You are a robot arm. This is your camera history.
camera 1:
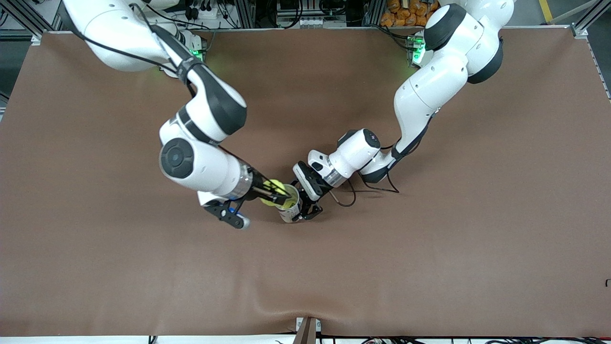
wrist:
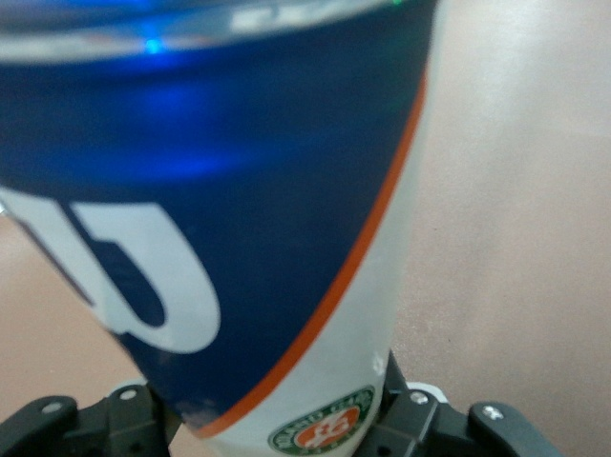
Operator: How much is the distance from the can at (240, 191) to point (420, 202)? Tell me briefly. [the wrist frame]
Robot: Point (420, 202) lies at a distance from the can at (240, 191) of about 292 mm.
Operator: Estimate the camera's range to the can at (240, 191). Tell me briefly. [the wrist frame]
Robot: The z-distance from the camera to the can at (240, 191) is 50 mm.
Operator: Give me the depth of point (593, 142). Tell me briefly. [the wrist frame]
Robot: Point (593, 142) is at a depth of 365 mm.
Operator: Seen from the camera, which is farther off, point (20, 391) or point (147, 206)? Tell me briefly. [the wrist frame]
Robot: Between point (20, 391) and point (147, 206), the more distant from the lens is point (20, 391).
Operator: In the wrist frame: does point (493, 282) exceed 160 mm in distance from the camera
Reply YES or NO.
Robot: YES
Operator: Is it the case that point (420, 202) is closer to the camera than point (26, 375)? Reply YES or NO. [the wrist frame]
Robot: NO
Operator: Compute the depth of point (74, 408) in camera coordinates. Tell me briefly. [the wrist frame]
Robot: Point (74, 408) is at a depth of 107 mm.
